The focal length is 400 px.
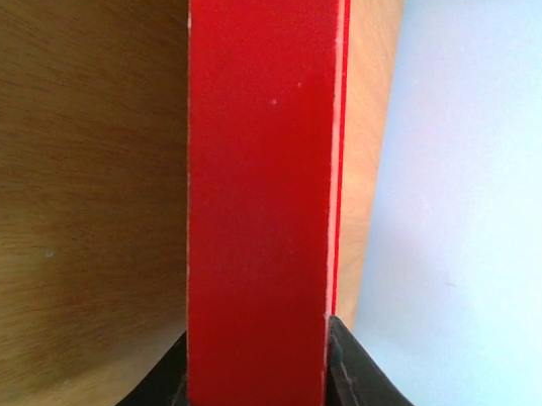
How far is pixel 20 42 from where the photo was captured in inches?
5.19

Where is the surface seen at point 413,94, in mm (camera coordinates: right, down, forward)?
(271, -207, 754)

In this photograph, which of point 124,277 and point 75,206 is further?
point 124,277

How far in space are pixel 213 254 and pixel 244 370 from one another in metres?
0.018

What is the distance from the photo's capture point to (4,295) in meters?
0.140

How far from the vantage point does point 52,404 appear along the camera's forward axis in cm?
16.6

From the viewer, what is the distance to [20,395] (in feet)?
0.500

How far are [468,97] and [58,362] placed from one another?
75.8 cm

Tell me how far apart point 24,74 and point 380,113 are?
24.89 inches

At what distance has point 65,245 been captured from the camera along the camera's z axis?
0.526 ft

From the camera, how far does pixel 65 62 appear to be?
0.484ft

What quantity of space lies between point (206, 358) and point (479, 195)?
0.747m

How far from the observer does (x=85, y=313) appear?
0.175 m

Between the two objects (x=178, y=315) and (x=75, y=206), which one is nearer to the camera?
(x=75, y=206)

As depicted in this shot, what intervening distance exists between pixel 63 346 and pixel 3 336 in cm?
2.9

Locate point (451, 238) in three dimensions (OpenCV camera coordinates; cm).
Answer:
(32.4, 6.4, 71.6)

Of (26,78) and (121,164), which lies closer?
(26,78)

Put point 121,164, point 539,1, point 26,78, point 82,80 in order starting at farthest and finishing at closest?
point 539,1 > point 121,164 > point 82,80 > point 26,78

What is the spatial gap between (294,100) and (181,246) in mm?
190

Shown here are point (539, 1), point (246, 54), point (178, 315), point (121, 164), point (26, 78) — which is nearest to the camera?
point (246, 54)

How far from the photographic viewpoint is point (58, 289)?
16.0 centimetres

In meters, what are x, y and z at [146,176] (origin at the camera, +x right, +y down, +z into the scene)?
(-0.062, -0.013, 0.196)

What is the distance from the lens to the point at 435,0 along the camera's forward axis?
75.1 cm
